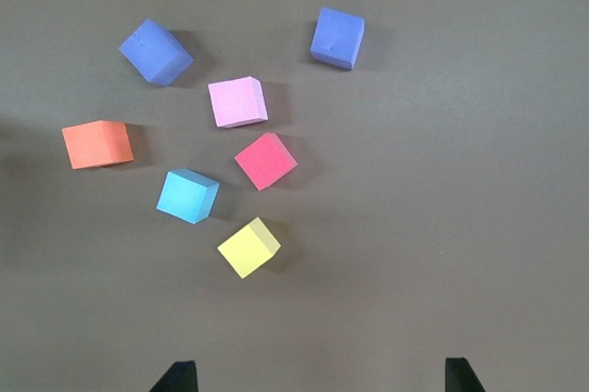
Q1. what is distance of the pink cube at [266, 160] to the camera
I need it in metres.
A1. 0.598

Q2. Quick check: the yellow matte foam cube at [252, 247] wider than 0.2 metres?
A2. Nope.

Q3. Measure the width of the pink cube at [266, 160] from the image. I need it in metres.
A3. 0.067

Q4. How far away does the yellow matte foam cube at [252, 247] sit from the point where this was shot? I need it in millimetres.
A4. 618

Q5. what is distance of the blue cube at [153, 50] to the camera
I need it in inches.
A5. 22.7

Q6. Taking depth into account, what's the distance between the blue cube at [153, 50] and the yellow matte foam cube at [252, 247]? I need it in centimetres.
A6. 30.7

